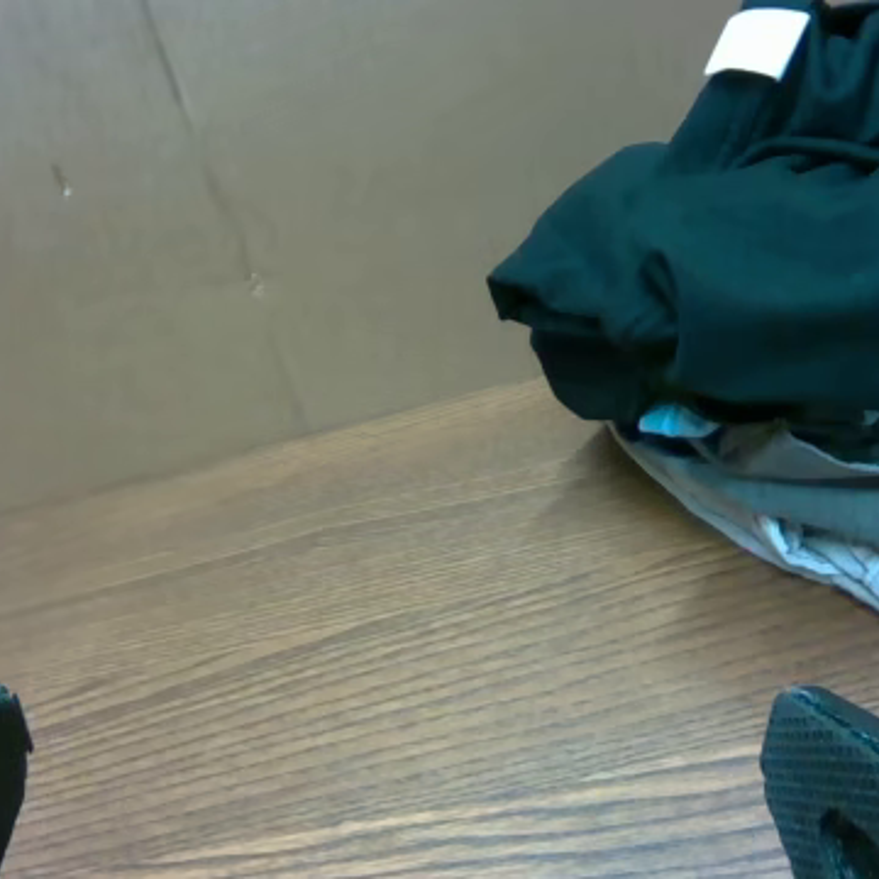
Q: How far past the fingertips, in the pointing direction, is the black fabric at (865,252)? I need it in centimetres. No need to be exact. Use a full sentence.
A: The forward offset of the black fabric at (865,252) from the gripper's fingertips along the gripper's pointing direction is 18 centimetres.
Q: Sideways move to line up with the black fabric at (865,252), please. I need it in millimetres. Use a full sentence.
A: The horizontal offset in the image from the tool tip to the black fabric at (865,252) is 149 millimetres to the right.
